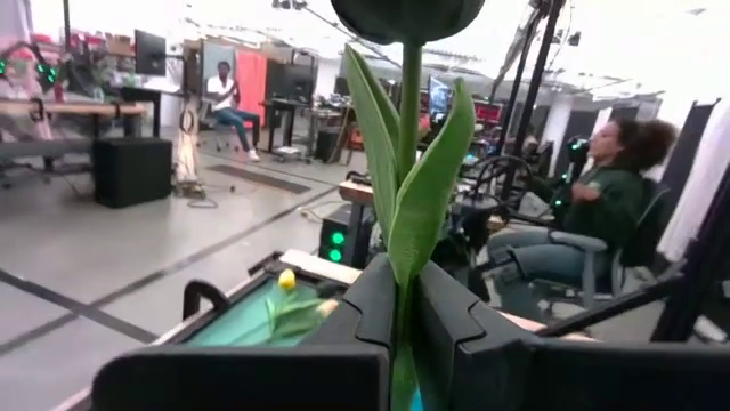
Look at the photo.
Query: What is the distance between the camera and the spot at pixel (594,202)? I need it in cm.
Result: about 180.8 centimetres
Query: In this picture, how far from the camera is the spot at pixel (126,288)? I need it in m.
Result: about 2.098 metres
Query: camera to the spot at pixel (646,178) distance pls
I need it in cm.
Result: about 179.2 centimetres
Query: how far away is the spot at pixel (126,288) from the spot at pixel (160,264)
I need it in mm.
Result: about 320 millimetres
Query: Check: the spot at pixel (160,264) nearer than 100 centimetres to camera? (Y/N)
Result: N
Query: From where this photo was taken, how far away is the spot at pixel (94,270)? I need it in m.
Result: about 2.210 metres
